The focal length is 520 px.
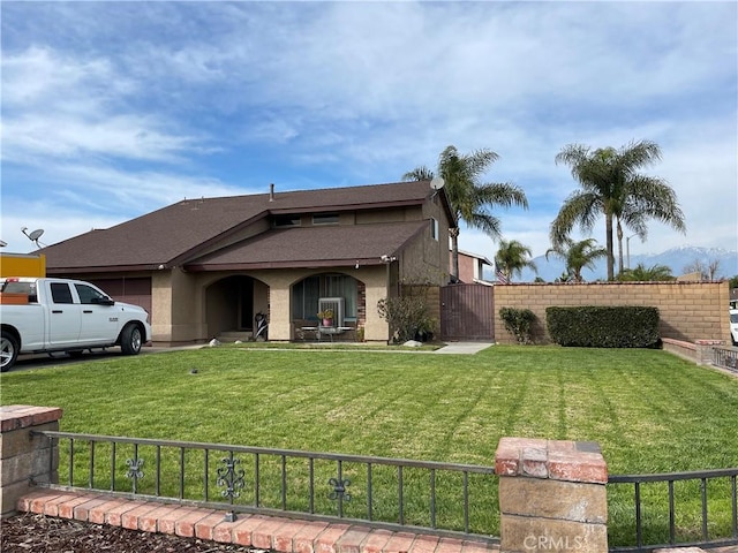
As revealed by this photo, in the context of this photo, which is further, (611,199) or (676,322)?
(611,199)

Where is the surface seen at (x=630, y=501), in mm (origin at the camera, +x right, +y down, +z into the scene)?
(1892, 1633, 3732)

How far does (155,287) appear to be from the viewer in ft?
59.1

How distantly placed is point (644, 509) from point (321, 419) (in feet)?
11.5

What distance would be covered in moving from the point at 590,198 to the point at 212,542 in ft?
84.8

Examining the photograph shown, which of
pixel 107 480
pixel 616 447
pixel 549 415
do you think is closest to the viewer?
pixel 107 480

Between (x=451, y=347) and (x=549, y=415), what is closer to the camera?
(x=549, y=415)

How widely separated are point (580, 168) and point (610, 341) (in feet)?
40.3

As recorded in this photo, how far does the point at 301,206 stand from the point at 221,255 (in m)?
4.57

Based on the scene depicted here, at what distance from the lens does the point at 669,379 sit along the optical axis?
909 centimetres

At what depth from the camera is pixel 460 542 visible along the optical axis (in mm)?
2926

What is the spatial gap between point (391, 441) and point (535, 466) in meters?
2.80

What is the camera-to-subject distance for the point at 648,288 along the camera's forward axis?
1614 centimetres

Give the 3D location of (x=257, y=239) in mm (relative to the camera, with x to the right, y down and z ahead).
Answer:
(-4602, -1550, 21312)

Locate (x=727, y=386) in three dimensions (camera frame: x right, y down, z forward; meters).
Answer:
(5.74, 1.76, 8.26)

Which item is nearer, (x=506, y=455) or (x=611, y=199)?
(x=506, y=455)

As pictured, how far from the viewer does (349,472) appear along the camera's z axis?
14.4 ft

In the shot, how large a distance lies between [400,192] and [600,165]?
33.3 ft

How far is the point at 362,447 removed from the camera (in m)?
4.98

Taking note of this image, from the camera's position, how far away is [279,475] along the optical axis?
4.38m

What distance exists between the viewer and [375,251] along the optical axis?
17.2m

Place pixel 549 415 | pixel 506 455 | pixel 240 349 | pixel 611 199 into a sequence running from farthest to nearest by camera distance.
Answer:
pixel 611 199 > pixel 240 349 > pixel 549 415 > pixel 506 455

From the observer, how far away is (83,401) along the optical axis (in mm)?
7227
